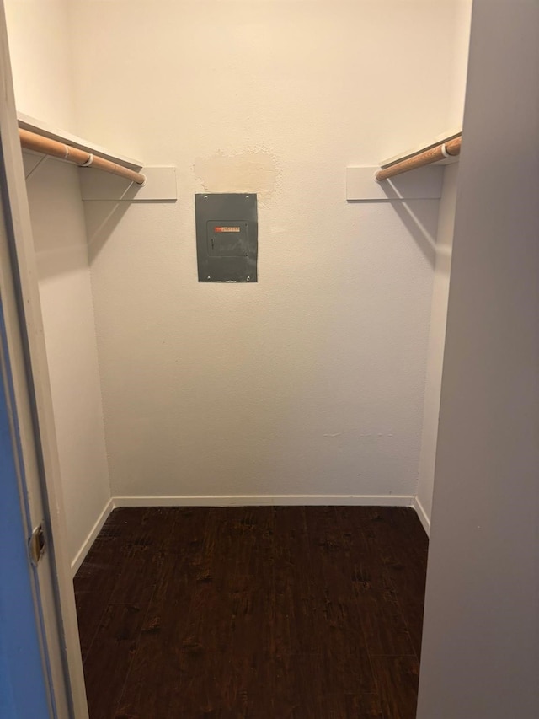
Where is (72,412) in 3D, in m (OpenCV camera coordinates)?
(-0.89, 0.24, 2.27)

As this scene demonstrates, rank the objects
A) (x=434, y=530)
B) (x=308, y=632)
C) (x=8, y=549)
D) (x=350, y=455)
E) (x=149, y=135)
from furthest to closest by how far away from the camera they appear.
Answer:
(x=350, y=455) → (x=149, y=135) → (x=308, y=632) → (x=434, y=530) → (x=8, y=549)

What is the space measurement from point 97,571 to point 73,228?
1.55 metres

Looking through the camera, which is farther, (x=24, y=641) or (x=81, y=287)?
(x=81, y=287)

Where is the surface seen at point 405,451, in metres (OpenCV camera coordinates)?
(0.74, 0.50, 2.75)

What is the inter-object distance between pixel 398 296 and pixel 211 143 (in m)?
1.17

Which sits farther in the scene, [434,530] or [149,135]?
[149,135]

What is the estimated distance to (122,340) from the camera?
2.58 metres

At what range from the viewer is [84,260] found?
244 cm

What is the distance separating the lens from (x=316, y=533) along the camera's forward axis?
257cm

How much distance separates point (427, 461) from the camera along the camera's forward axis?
103 inches

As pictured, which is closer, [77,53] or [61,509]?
[61,509]

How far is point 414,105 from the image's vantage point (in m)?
2.33

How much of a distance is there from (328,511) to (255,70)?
7.32 feet

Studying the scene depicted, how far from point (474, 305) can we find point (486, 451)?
0.68ft

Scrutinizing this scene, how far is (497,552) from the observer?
66 cm

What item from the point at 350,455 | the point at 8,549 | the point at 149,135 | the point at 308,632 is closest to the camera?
the point at 8,549

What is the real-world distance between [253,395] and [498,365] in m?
2.06

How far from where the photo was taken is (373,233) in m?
2.47

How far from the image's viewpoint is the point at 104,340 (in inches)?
102

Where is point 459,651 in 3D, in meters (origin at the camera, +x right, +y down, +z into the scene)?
(0.30, 0.46, 0.80)

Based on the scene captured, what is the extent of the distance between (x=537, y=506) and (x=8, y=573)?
29.1 inches

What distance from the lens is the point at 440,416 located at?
0.88 meters
